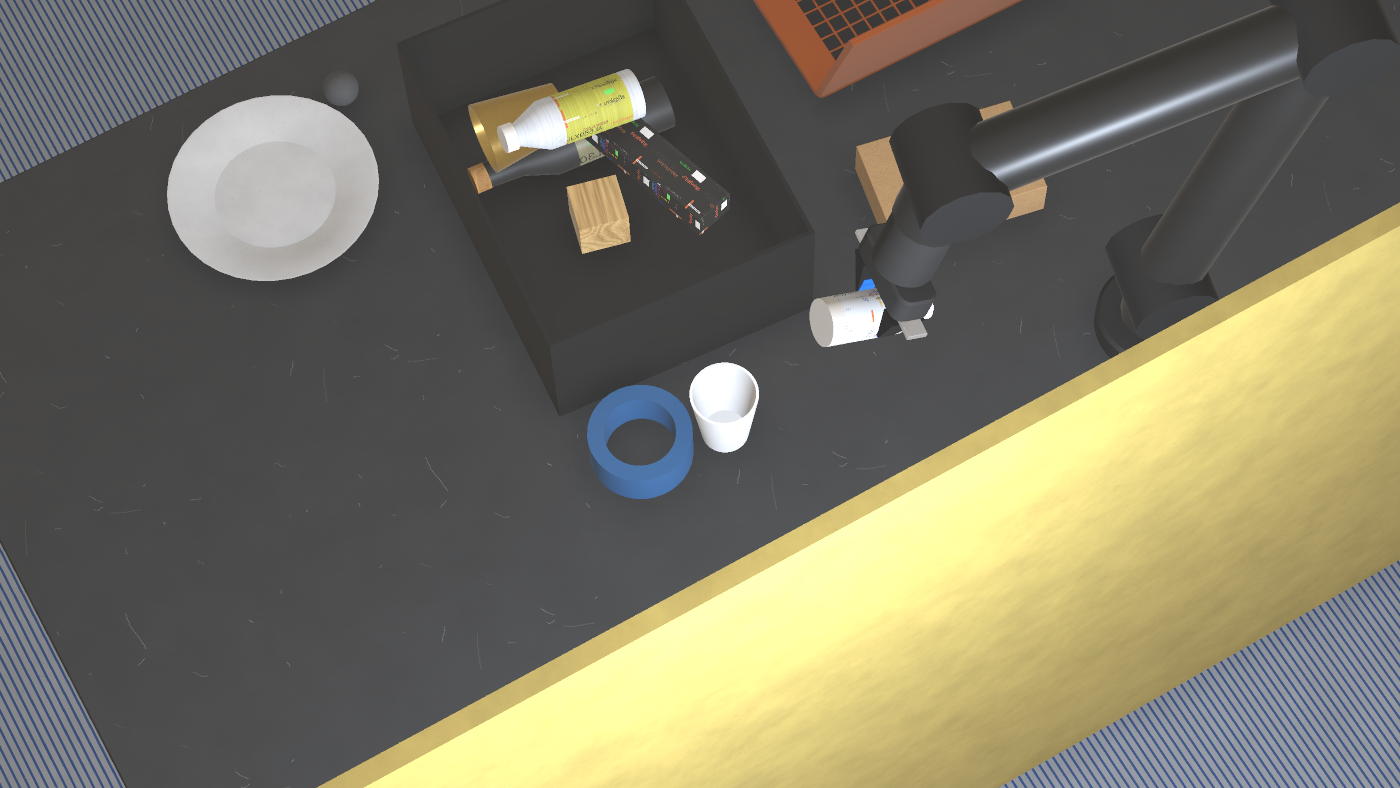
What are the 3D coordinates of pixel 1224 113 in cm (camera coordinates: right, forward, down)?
(58.3, 336.3, -31.2)

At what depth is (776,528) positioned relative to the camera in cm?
316.1

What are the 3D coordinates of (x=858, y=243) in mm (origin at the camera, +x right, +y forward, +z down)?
(173, 3302, -164)

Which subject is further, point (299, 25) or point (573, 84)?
point (299, 25)

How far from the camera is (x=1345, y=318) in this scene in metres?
2.91

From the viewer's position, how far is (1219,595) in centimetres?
352.7

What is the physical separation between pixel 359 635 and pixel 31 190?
65.5 cm

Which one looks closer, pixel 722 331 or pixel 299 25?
pixel 722 331

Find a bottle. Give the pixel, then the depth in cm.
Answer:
[576,113], 319.6 cm

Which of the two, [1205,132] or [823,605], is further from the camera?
[1205,132]

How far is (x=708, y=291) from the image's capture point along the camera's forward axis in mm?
3122

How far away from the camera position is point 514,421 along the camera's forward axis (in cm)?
321.9

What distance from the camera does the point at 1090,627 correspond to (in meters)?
3.35

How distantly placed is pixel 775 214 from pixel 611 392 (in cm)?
25.9

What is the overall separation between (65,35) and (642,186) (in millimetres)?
1297

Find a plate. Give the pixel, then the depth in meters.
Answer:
[272, 188], 3.340 meters

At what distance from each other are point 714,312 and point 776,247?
0.11 m

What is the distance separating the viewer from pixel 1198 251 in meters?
3.04

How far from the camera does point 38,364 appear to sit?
3.26m
